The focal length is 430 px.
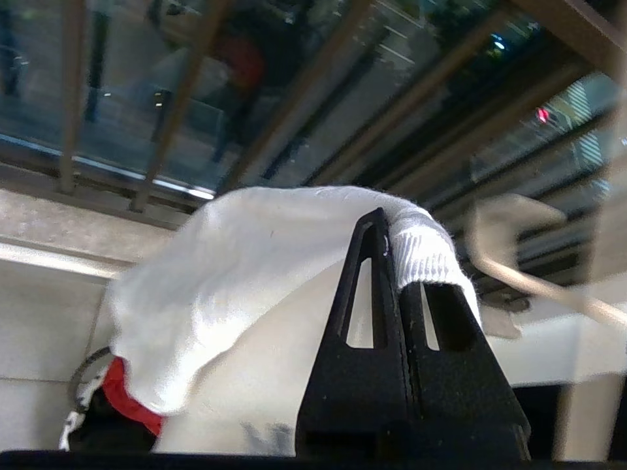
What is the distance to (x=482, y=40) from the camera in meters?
0.48

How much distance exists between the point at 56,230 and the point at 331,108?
27.50 inches

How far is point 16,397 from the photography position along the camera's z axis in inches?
43.35

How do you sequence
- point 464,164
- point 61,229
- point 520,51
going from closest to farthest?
point 520,51 → point 464,164 → point 61,229

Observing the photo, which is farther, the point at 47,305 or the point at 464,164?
the point at 47,305

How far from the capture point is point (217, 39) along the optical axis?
0.52 meters

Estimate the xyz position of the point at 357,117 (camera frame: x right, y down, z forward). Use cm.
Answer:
(6.6, -17.3, 62.2)

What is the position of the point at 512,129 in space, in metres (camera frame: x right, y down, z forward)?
(0.297, -0.158, 0.608)

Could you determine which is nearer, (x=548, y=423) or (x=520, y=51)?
(x=520, y=51)

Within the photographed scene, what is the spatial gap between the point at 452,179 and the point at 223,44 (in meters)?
0.43

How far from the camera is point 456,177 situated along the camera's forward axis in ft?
2.38

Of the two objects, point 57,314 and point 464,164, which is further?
point 57,314

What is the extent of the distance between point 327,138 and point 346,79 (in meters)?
0.12

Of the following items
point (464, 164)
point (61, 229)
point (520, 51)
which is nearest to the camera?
point (520, 51)

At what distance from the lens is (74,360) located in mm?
1193

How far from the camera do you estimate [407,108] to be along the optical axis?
23.36 inches

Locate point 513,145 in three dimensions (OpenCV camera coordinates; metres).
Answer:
(0.316, -0.141, 0.643)

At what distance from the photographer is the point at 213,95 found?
1.984 ft

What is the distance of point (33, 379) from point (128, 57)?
0.95 m

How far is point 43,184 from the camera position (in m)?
0.92

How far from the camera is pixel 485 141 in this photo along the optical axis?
0.63 meters

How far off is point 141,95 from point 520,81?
1.693 feet

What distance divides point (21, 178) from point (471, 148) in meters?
0.87
